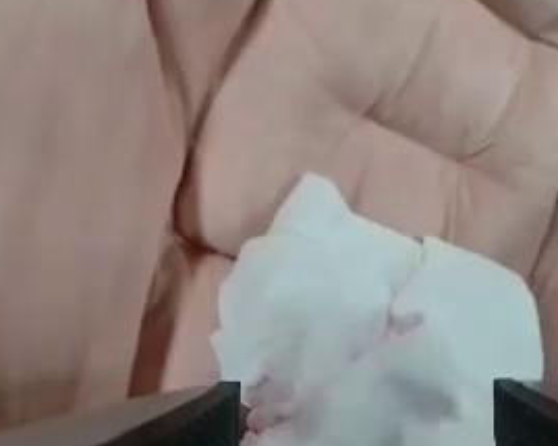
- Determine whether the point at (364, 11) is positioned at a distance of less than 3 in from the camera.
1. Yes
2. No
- 2
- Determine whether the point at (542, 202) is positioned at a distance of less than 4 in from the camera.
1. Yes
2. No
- 2
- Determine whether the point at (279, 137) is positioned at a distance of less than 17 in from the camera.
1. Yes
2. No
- 1
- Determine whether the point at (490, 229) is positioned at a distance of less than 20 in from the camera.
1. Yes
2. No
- 1
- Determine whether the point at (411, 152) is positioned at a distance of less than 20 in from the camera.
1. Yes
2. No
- 1
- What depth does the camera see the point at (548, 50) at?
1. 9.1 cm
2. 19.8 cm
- 2
